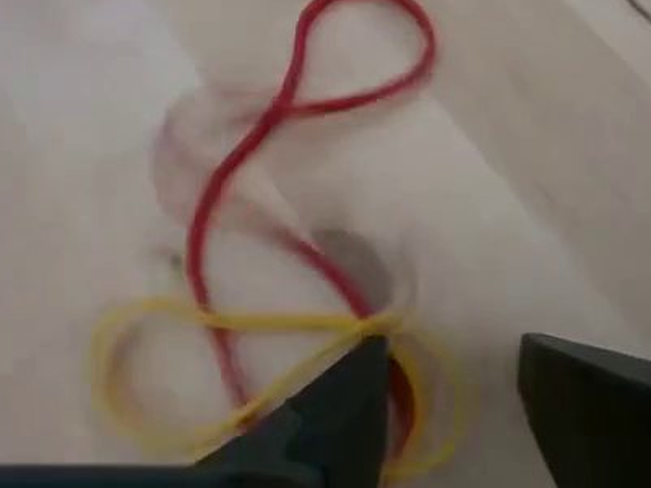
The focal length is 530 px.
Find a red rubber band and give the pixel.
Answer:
(309, 89)

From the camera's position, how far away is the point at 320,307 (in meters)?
0.118

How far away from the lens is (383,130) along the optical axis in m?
0.128

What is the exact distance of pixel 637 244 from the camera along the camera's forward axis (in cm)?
10.8

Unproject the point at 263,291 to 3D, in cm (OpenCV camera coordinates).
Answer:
(-1.3, 1.1, 12.2)

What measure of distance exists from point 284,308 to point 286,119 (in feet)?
0.157

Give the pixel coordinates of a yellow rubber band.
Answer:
[143, 329]

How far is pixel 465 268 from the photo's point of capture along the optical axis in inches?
4.50

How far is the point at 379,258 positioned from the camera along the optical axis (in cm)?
11.9

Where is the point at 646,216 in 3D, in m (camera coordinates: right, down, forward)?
(0.072, -0.006, 0.109)

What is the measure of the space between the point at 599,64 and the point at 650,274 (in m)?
0.054

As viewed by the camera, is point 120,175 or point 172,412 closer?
point 172,412

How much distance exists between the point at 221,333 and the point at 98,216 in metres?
0.044

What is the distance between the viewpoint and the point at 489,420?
0.340 feet

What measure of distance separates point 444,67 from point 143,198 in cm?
8.0

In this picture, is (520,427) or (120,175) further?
(120,175)

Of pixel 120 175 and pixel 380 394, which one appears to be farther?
pixel 120 175

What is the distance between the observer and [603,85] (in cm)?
12.1

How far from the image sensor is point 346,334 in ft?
0.377
